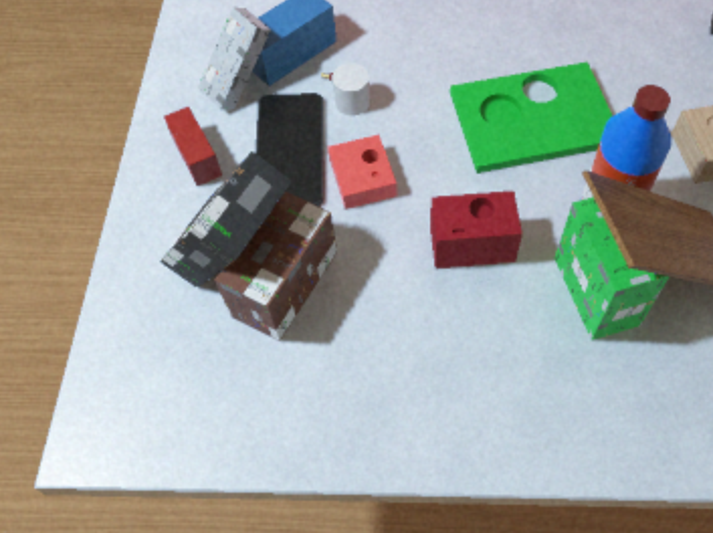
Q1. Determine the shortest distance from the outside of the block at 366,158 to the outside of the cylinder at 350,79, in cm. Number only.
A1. 5.2

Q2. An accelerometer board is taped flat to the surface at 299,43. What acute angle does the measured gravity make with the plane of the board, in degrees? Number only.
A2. 0

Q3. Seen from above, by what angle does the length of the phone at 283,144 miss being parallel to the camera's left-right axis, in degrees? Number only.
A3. 88

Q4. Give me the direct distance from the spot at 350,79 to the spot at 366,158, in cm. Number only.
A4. 9.1

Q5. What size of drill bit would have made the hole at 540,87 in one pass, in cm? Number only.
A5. 4.2

